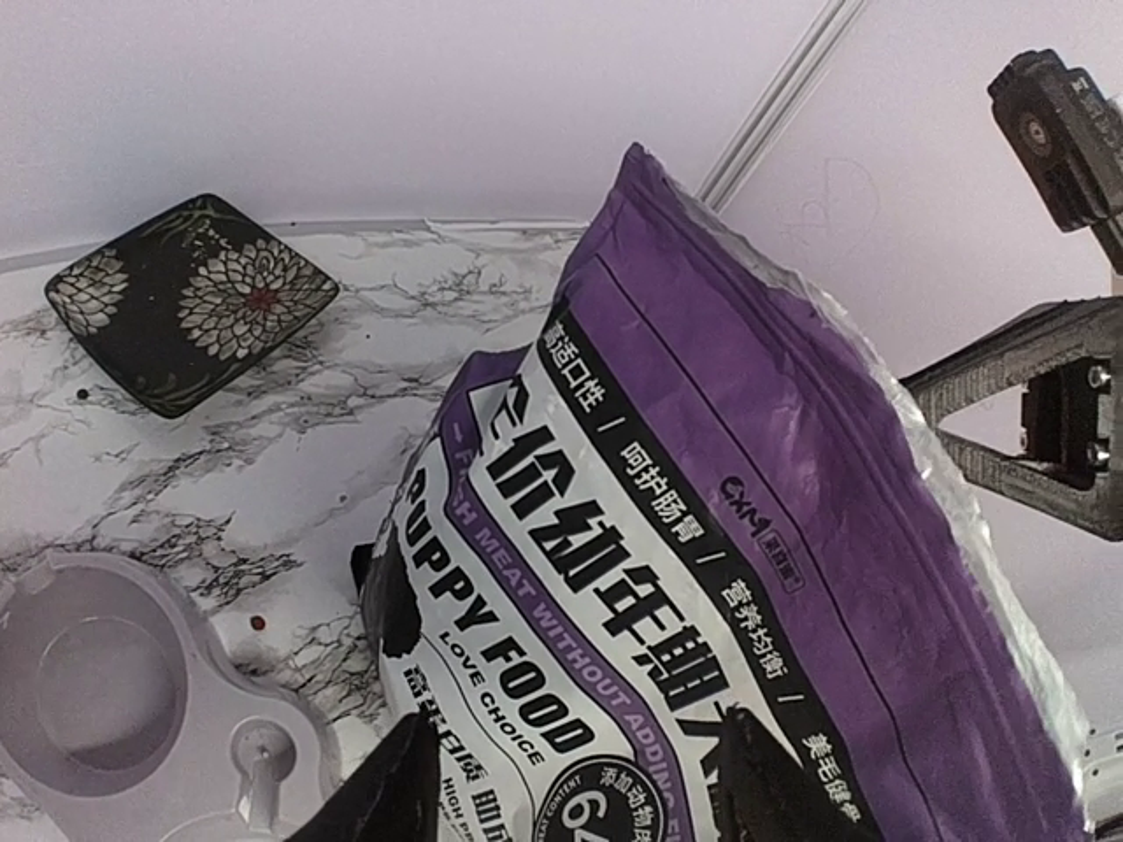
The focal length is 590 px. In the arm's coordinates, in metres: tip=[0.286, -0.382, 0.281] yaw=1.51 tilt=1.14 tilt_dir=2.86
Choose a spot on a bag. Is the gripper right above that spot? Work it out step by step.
Bag: at (676, 513)
Where the gripper would land: (381, 787)
Gap right in the picture ≈ 0.050 m
Gap up in the picture ≈ 0.075 m
Picture right, in the arm's axes = (cos(yaw), sin(yaw)) = (cos(1.51), sin(1.51)) = (0.061, 0.998)
Picture up, in the arm's axes = (-sin(yaw), cos(yaw)) = (-0.998, 0.061)
Move = gap right × picture right + gap up × picture up = 0.050 × (0.061, 0.998) + 0.075 × (-0.998, 0.061) = (-0.072, 0.054) m
New position = tip + move = (0.286, -0.382) + (-0.072, 0.054) = (0.214, -0.328) m
Distance to move = √((-0.072)² + 0.054²) = 0.090 m
Lined up (within 0.02 m)? 0.090 ≥ 0.02, so no
